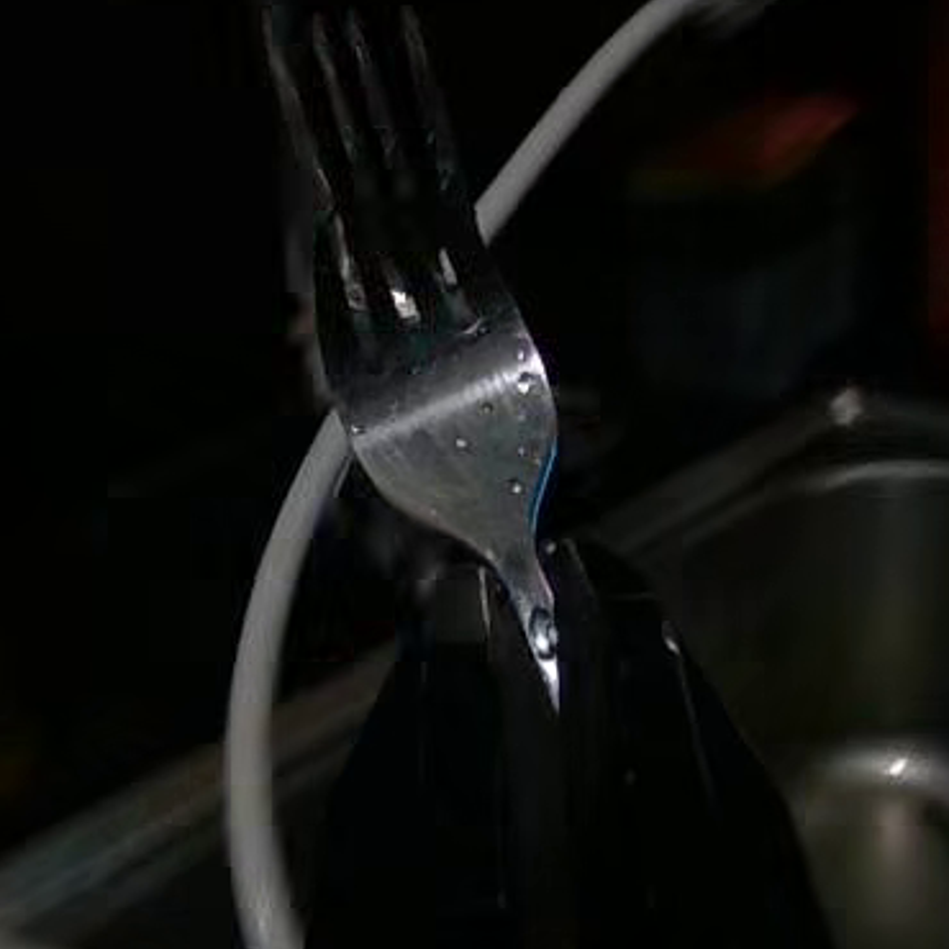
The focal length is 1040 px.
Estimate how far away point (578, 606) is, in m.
0.092
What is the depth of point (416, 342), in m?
0.118
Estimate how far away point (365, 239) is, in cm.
12.4
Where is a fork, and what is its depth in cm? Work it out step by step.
Location: (439, 380)
Edge pixels: (336, 398), (527, 328)
Apparent span = √((527 − 336)² + (398 − 328)²) = 203 px
Actual span ≈ 2.3 cm
Distance from the camera = focal length × actual span ÷ apparent span = 1040 × 2.3 ÷ 203 = 11.8 cm
